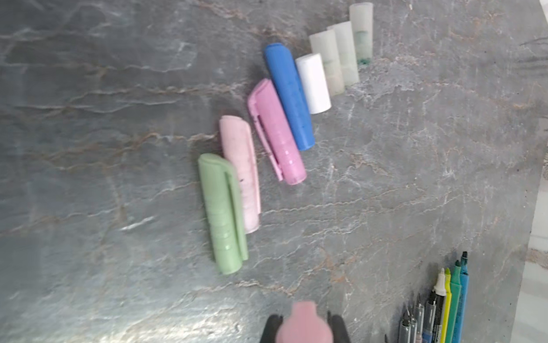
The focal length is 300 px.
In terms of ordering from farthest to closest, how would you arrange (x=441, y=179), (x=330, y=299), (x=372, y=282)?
1. (x=441, y=179)
2. (x=372, y=282)
3. (x=330, y=299)

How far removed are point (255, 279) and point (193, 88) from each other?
10.7cm

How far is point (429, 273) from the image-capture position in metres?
0.318

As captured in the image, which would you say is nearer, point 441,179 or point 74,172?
point 74,172

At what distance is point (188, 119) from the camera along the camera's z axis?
146 mm

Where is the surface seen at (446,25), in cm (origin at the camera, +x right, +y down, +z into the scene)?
(16.9, -13.4, 27.0)

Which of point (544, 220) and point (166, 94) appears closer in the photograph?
point (166, 94)

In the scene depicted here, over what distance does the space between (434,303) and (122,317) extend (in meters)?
0.306

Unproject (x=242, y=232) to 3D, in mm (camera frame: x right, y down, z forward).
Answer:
(-15, 29, 155)

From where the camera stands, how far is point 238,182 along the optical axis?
0.152 metres

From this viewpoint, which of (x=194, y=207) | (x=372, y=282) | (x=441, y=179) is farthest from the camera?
(x=441, y=179)

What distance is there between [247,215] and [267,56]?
0.260ft

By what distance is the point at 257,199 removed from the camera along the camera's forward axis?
6.59 inches

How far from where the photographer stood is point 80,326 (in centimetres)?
13.5

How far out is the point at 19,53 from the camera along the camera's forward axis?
11.1 cm

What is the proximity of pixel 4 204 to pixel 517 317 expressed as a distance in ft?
2.985

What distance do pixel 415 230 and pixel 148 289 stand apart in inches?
9.61

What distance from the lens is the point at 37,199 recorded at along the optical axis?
0.395 ft

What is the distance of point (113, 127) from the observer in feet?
0.424

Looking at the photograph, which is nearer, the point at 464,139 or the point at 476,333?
the point at 464,139

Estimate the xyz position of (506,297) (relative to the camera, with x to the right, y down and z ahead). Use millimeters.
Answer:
(441, 224, 525)

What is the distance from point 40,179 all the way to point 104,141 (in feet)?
0.078

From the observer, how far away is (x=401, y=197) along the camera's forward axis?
264 millimetres
